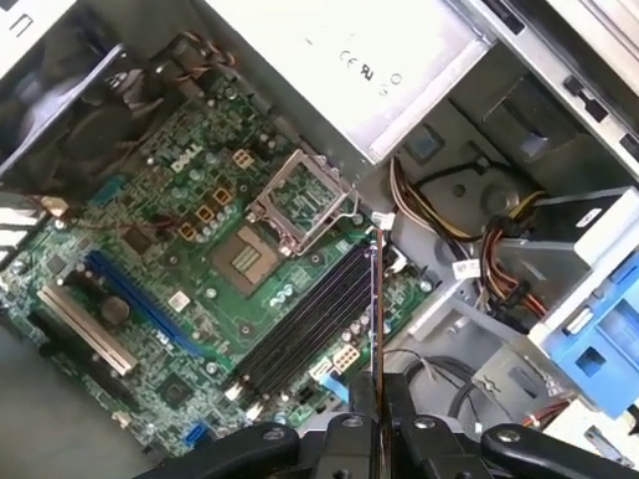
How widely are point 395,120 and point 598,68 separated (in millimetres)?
90

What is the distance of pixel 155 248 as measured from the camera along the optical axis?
0.373 meters

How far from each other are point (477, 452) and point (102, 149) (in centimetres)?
26.3

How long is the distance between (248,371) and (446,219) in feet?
0.621

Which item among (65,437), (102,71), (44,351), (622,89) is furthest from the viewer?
(44,351)

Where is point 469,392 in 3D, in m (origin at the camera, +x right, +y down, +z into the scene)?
(0.119, 0.121, 0.378)

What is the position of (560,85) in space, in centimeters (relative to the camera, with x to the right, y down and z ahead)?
(10.7, -6.8, 21.3)

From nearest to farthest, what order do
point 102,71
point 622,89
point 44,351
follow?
point 622,89 < point 102,71 < point 44,351

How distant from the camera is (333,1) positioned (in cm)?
22.5

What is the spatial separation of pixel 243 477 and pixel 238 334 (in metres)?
0.280

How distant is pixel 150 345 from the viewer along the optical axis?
375mm

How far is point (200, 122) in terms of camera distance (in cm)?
37.1

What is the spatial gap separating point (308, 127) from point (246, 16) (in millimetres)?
85

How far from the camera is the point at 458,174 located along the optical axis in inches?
14.76

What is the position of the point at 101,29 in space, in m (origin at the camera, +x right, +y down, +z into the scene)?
(-0.102, -0.098, 0.235)

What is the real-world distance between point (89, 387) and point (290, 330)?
16.0 centimetres

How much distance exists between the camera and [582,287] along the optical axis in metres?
0.215

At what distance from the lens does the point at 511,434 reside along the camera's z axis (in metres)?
0.106

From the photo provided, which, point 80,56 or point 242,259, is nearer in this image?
point 80,56

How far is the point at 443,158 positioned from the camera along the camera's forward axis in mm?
375

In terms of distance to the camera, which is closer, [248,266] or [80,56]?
[80,56]

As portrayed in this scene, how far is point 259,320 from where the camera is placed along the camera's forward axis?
37.2 centimetres
